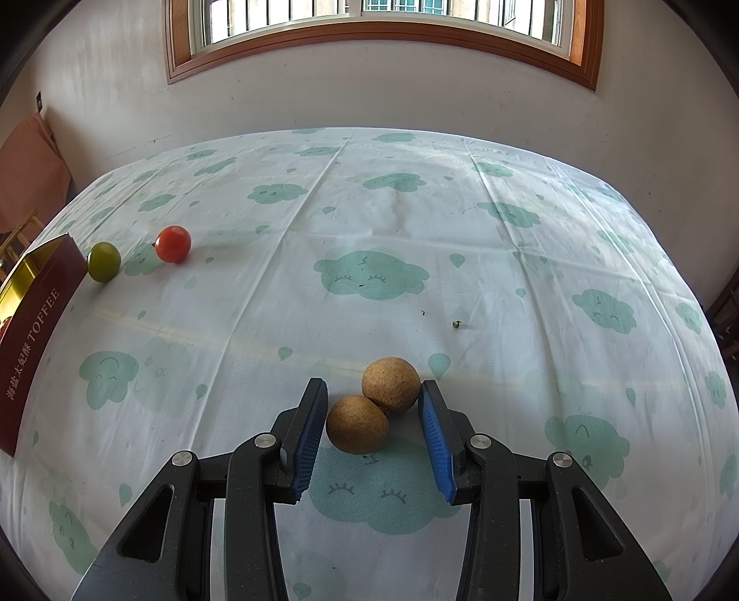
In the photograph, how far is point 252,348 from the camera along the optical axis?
0.142 metres

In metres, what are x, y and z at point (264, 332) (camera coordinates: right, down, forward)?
(-0.058, 0.010, 0.149)

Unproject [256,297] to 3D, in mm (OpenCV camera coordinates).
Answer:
(-70, -9, 166)

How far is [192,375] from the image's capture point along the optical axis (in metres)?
0.130

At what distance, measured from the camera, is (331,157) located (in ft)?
1.047

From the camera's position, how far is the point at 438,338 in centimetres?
14.8

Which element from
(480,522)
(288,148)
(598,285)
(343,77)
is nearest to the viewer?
(480,522)

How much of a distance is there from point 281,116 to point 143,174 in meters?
0.584

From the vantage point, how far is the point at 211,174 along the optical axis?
1.020 feet

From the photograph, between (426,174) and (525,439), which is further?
(426,174)

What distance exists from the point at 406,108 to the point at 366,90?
0.135 m

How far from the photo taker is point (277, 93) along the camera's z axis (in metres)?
0.702

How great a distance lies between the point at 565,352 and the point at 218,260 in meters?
0.246

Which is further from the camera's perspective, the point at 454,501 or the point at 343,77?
the point at 343,77

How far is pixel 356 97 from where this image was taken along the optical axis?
693 mm

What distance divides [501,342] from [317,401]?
0.343 feet

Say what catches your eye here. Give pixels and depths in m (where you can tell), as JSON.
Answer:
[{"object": "green tomato", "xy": [103, 261]}, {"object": "red tomato", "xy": [172, 244], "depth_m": 0.176}]

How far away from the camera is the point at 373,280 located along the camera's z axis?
0.176 m
